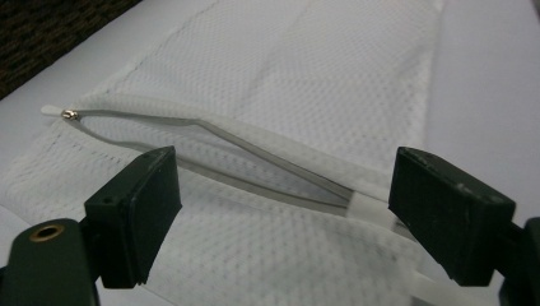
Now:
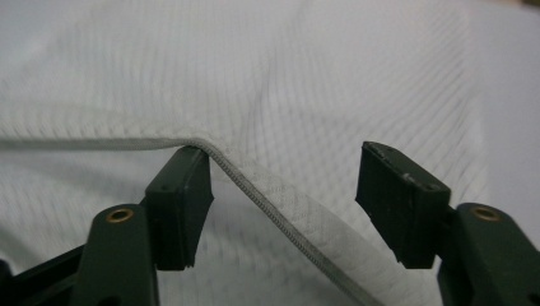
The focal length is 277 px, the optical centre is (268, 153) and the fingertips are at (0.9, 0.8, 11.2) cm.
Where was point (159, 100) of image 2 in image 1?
[195, 88]
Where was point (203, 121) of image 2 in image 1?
[218, 97]
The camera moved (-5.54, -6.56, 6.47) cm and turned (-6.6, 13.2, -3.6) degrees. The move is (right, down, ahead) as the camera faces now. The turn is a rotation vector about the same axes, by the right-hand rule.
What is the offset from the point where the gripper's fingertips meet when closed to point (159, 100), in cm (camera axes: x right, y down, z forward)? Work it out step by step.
Match in image 1: (195, 88)
Lens distortion: small
Corrected for the turn = (195, 88) rotated by (6.6, -13.2, 3.6) degrees = (123, 38)
Disparity in y = 38 - 100 = -62 px
Pixels from centre = 38 - 153 = -115 px
Depth = (focal length * move down - pixels from centre * move ahead) / disparity = (277 * (-6.56) - (-115) * 6.47) / (-62) = (-1817.12 - (-744.05)) / (-62) = -1073.07 / (-62) = 17.3 cm
Right of the camera = (x - centre x) * depth / focal length = (159 - 268) * 17.3 / 277 = -6.8 cm
Down from the camera = (y - centre y) * depth / focal length = (100 - 153) * 17.3 / 277 = -3.3 cm
Offset = (right, down, depth) - fingertips = (-6.8, -3.3, 17.3) - (0.9, 0.8, 11.2) = (-7.7, -4.1, 6.1) cm
Is that point where the fingertips would close? no
